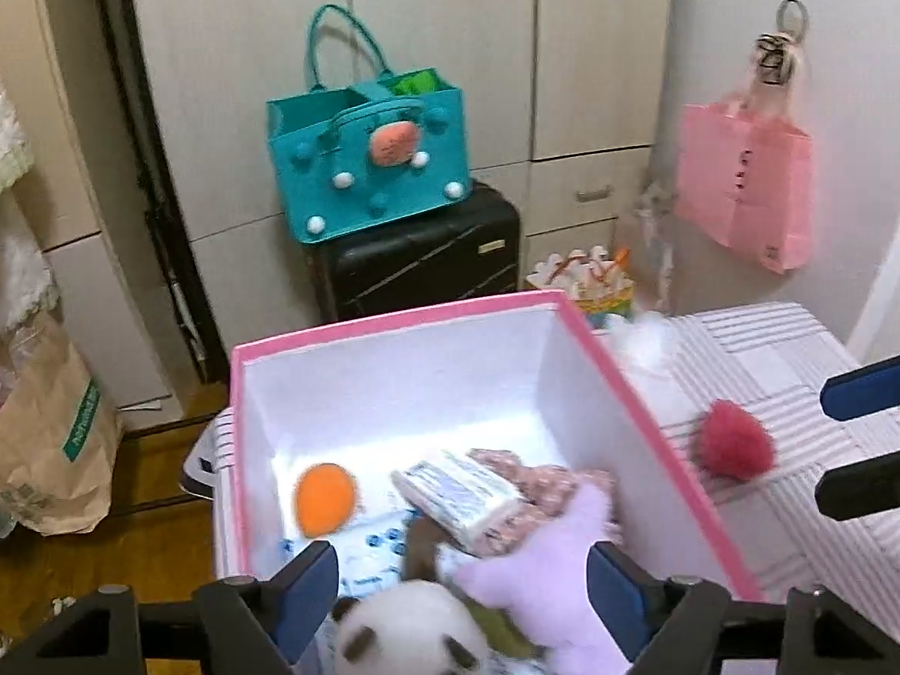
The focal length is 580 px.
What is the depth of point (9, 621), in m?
0.916
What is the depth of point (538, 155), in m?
1.116
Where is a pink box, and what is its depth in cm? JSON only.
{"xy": [643, 436], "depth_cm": 28.5}
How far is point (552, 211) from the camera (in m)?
1.236
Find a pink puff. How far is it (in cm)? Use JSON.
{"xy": [735, 448], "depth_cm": 36.5}
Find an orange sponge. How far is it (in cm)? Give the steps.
Location: (325, 499)
Opposite edges: (294, 500), (355, 500)
Span in the image = 355 - 294 = 61 px
Real span ≈ 3.7 cm
Distance from the camera = focal length * real span / span in the image = 580 * 3.7 / 61 = 35.2 cm
